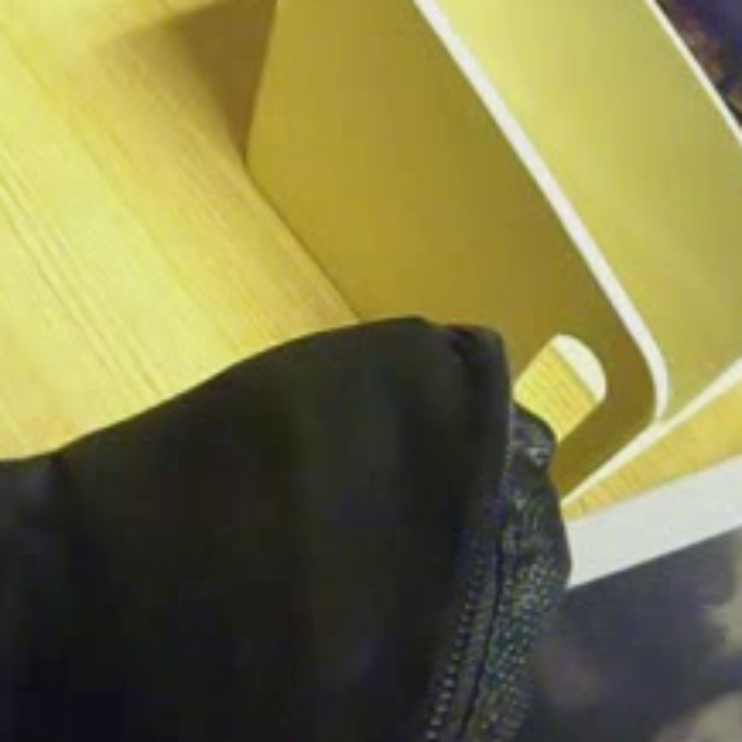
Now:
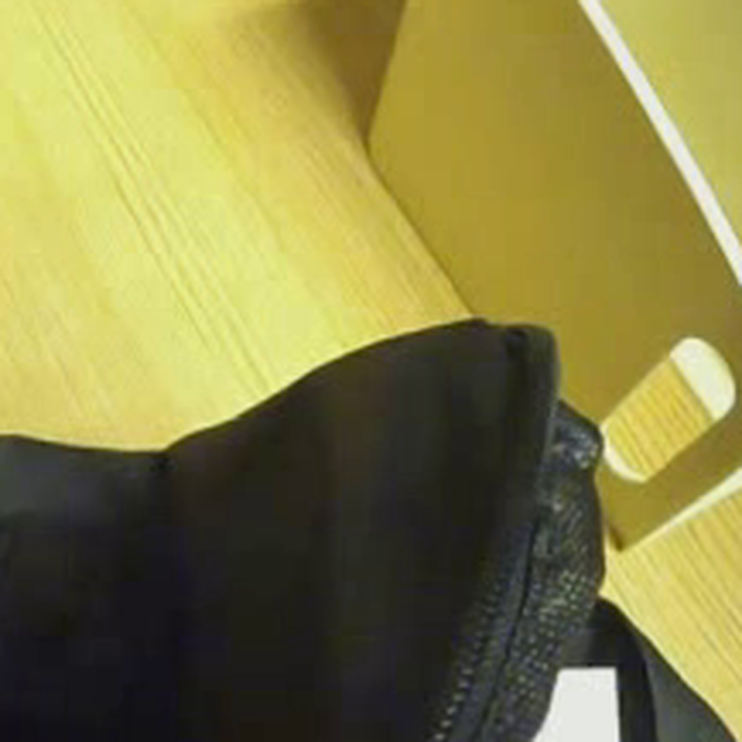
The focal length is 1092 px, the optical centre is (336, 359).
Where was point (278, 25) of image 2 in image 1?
[150, 46]
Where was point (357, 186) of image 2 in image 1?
[237, 199]
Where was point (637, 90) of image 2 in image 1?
[488, 103]
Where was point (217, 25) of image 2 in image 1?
[90, 50]
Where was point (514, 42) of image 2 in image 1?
[373, 54]
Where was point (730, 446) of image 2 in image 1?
[609, 430]
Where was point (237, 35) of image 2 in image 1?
[110, 59]
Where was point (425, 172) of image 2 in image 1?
[301, 182]
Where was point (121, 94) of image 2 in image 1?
out of view
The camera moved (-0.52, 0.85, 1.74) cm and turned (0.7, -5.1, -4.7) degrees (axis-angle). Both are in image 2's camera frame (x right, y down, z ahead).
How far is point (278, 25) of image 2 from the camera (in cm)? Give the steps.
Match in image 1: (150, 46)
Lens distortion: too large to triangulate
Depth ≈ 48.4 cm
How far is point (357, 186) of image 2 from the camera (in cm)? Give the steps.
Match in image 1: (237, 199)
Lens distortion: too large to triangulate
Depth ≈ 44.4 cm
